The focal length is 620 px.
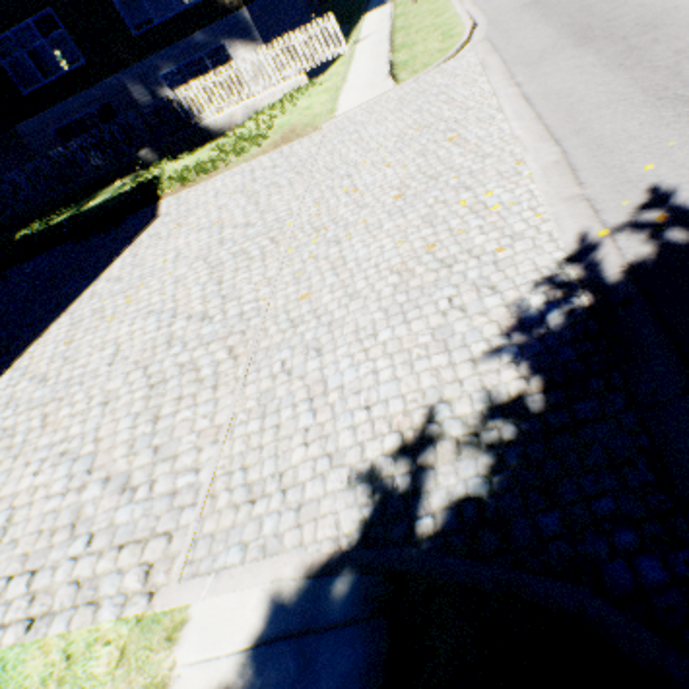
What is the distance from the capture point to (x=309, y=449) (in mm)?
4772

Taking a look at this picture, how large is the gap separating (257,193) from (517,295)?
268 inches

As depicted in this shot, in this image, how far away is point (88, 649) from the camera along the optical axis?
4.42 meters

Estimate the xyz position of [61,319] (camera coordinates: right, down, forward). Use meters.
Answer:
(-4.50, -0.48, 10.07)

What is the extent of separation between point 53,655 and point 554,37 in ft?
35.0

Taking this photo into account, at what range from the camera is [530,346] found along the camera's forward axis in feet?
14.8

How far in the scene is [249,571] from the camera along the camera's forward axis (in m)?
4.10

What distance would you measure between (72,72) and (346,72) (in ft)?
39.4

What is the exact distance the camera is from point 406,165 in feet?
27.0

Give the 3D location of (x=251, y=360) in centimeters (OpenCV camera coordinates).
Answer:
(-91, 11, 628)

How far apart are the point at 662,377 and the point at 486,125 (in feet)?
17.9

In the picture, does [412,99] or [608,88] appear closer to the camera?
[608,88]

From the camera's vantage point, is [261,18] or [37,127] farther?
[37,127]

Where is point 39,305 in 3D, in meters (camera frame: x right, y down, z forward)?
(-5.42, -0.77, 11.24)

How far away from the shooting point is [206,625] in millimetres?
3962

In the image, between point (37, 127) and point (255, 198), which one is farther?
point (37, 127)

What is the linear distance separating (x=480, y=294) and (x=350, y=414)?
1.52 m

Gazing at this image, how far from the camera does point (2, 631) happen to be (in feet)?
16.2

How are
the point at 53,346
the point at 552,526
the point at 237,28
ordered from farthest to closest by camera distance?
the point at 237,28 → the point at 53,346 → the point at 552,526

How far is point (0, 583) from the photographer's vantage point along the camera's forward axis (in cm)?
540

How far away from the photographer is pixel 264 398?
5.63 meters

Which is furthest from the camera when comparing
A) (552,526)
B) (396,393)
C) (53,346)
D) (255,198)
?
(255,198)

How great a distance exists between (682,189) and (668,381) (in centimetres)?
224
